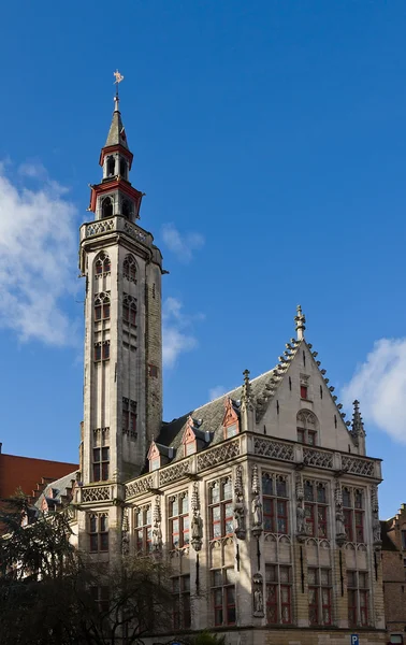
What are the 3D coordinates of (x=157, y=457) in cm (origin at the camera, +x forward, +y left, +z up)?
(4766, 266, -784)

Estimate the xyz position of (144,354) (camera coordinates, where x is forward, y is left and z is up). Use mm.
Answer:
(52969, 3786, -2049)

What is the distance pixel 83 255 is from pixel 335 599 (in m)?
28.0

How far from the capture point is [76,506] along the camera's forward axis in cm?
4659

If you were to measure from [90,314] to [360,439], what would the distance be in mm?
18975

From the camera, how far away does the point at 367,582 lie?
42.8 meters

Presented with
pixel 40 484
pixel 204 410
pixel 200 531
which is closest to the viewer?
pixel 200 531

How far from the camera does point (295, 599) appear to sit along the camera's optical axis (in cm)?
3903

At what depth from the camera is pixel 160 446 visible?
4816 cm

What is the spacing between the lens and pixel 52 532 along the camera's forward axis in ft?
129

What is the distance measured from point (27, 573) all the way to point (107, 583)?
6.40 meters

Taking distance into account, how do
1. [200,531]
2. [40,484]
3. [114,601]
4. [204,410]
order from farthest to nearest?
[40,484]
[204,410]
[200,531]
[114,601]

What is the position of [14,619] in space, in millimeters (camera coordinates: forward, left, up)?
(33438, 7695, -12124)

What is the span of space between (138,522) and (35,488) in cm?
2701

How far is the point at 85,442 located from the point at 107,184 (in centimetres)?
1838

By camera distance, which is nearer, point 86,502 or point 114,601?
point 114,601

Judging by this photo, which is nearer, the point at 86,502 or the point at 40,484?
the point at 86,502

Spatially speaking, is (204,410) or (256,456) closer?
(256,456)

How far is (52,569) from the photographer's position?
37.9m

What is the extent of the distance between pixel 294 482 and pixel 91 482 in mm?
14319

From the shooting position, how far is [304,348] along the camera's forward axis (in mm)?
45500

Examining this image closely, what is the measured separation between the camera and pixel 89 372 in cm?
5175

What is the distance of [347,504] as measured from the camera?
4341 centimetres
